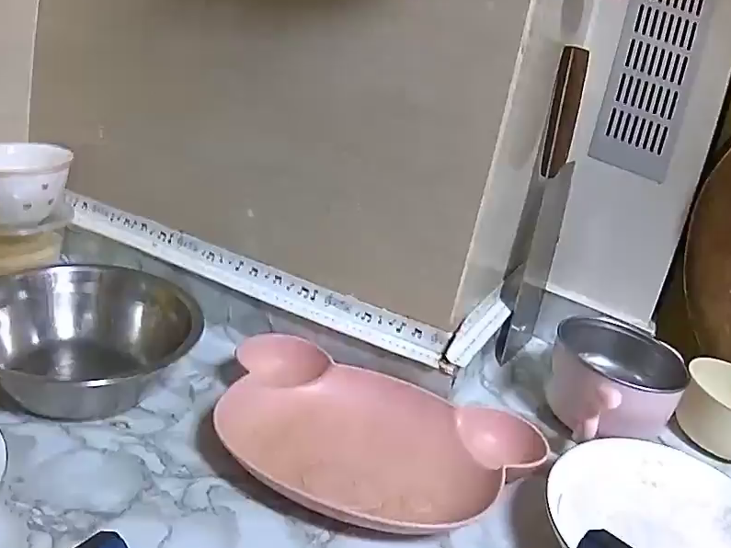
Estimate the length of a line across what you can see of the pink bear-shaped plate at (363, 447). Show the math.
Actual size ≈ 19.8 cm
Edge pixels: (222, 394), (499, 493)
Apparent size = √((499 − 222)² + (493 − 394)²) = 294 px
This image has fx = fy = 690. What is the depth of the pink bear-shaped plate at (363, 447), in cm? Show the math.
Depth = focal length × actual size ÷ apparent size = 690 × 19.8 ÷ 294 = 46.5 cm
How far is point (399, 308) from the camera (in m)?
0.521
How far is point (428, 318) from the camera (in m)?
0.513
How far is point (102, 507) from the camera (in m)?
0.390
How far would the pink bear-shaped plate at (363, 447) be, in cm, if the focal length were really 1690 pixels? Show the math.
Depth = focal length × actual size ÷ apparent size = 1690 × 19.8 ÷ 294 = 113.8 cm
